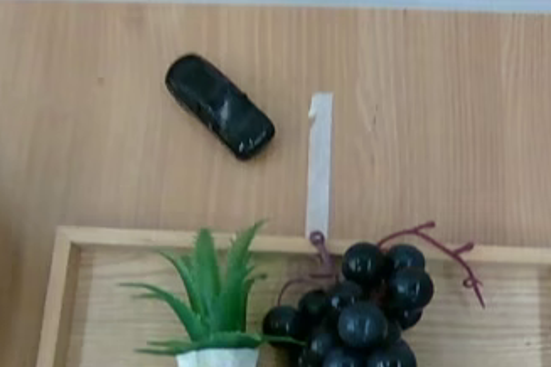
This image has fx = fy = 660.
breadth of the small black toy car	2.6 centimetres
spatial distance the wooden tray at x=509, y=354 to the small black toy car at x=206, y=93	21.0 centimetres
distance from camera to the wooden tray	33.1 centimetres
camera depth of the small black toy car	34.9 centimetres
